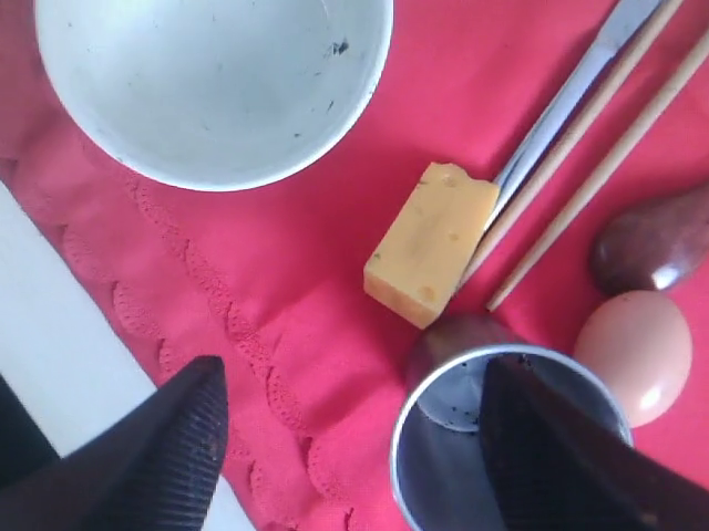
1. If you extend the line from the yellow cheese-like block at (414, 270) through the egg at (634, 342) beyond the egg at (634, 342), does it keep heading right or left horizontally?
Right.
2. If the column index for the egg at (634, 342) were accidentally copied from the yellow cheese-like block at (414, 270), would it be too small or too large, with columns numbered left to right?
Too small.
